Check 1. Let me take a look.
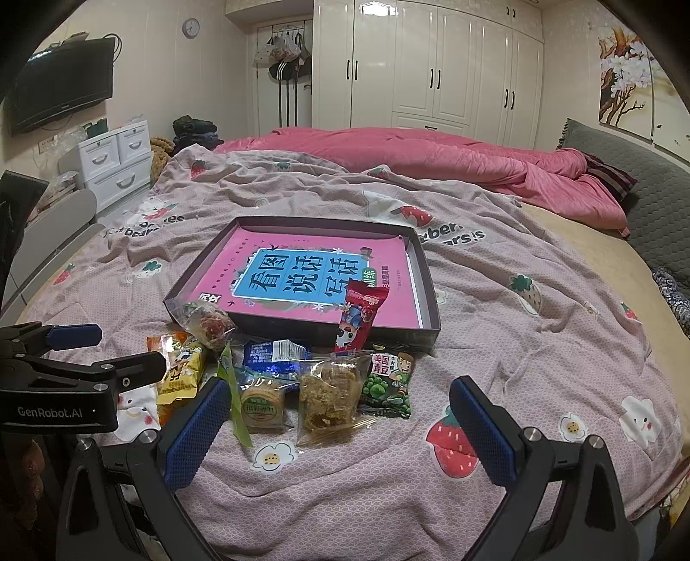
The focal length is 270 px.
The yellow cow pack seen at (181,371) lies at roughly 18.1cm from the camera.
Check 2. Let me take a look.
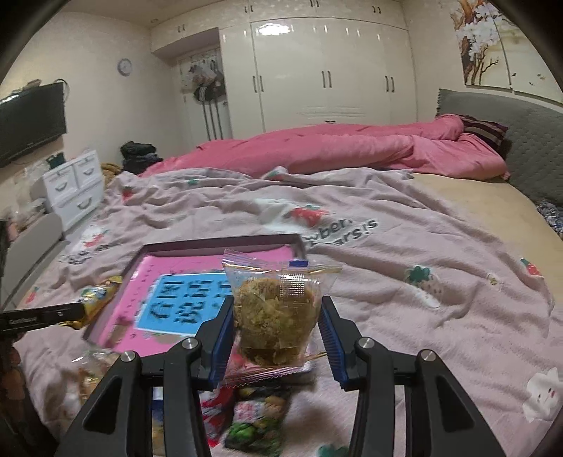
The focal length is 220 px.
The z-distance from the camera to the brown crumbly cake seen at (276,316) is 10.1cm.
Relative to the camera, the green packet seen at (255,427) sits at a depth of 13.0cm.
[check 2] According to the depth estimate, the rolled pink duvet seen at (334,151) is 68.9cm from the camera.
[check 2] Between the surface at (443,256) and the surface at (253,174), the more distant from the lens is the surface at (253,174).
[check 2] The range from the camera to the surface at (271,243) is 35.3cm.
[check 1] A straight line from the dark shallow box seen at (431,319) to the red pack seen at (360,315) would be 9.4cm long.
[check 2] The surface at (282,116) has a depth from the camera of 224.1cm.
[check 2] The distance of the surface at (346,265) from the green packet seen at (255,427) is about 23.6cm.
